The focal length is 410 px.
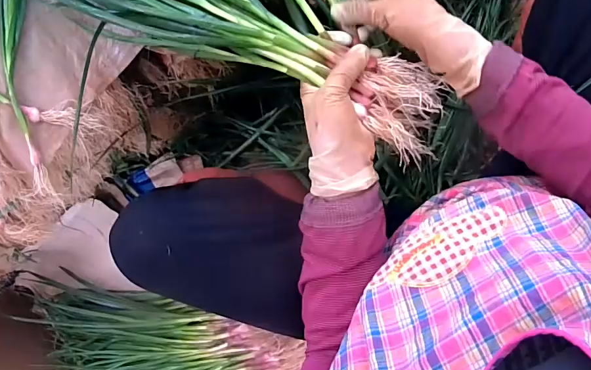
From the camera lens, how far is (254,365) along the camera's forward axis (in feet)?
2.076

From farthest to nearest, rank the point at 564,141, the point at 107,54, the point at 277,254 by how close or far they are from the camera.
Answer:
the point at 107,54
the point at 277,254
the point at 564,141

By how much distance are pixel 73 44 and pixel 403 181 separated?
523 millimetres

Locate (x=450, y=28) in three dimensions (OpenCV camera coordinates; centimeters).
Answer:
(13.9, -13.7, 32.2)

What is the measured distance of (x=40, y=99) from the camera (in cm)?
42.2

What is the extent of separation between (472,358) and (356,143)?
21.8 cm

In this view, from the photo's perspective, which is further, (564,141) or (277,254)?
(277,254)

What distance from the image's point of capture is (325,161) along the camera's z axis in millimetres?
366

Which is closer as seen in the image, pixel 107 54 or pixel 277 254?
pixel 277 254

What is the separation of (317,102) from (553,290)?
0.255 metres

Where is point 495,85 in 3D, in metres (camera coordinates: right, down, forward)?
(0.178, -0.084, 0.321)

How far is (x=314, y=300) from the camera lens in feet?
1.323

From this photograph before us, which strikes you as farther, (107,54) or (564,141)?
(107,54)

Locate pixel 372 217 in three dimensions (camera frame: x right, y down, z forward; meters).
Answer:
(0.072, 0.032, 0.380)

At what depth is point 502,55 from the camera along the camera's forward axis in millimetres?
311

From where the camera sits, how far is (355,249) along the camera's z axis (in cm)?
37.2

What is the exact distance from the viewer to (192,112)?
0.625 m

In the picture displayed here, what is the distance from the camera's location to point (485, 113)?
34.6cm

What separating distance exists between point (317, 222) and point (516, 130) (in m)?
0.209

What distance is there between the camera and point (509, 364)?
0.699ft

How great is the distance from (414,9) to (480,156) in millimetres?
394

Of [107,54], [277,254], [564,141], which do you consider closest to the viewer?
[564,141]

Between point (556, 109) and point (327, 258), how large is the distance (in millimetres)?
258
